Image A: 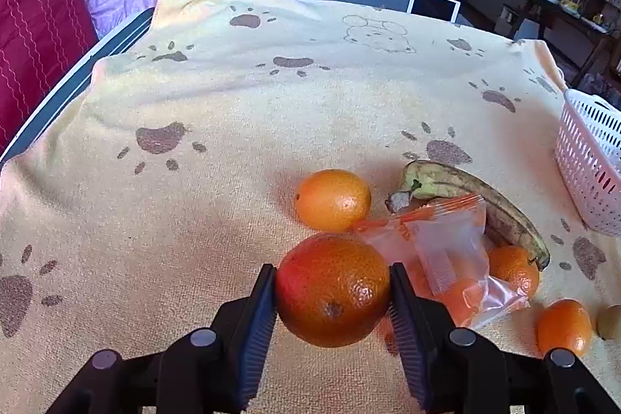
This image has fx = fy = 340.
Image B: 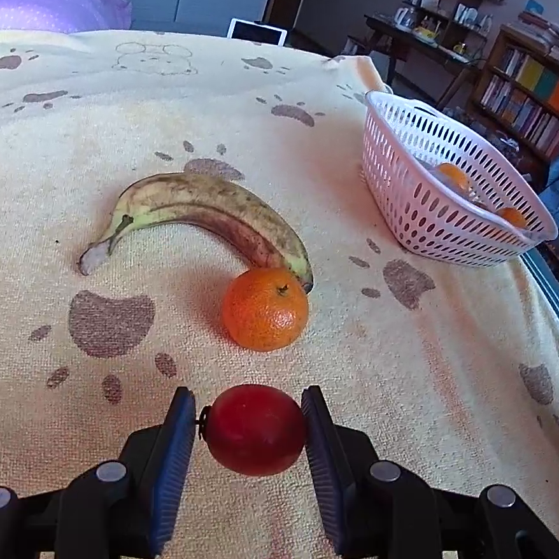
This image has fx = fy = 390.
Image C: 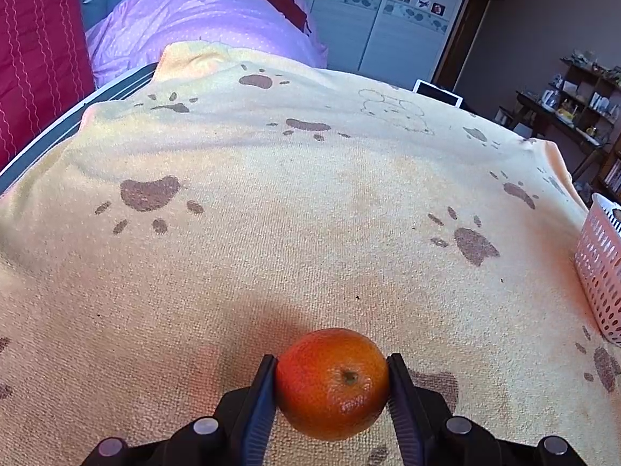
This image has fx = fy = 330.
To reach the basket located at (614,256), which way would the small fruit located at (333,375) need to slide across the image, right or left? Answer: right
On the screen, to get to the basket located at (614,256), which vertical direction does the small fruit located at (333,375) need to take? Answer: up
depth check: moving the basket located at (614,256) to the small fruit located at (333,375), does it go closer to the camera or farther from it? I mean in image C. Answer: closer
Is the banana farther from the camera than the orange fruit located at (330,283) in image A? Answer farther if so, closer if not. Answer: farther
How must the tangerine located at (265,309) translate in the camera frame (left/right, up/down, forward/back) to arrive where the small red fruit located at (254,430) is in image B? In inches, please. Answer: left 0.2 / down 1.3 / back 2.5
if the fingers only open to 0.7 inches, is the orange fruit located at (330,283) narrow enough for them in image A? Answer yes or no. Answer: No
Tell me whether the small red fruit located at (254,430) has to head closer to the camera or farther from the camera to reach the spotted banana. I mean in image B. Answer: farther
